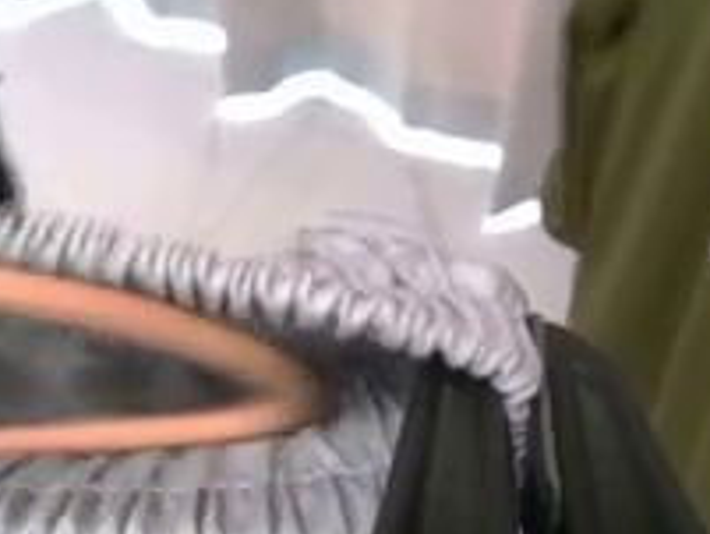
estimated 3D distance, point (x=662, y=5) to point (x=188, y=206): 1.0 metres.
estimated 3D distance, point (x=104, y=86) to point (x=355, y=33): 0.4 metres.
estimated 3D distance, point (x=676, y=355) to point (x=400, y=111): 1.1 metres.
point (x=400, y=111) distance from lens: 1.6 metres.
